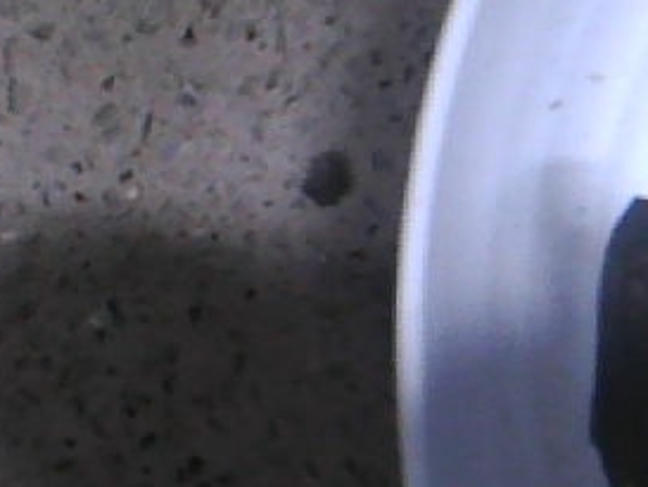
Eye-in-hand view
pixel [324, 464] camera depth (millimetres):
149
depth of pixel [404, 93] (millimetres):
151
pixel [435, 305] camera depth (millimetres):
125
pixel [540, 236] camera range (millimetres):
138
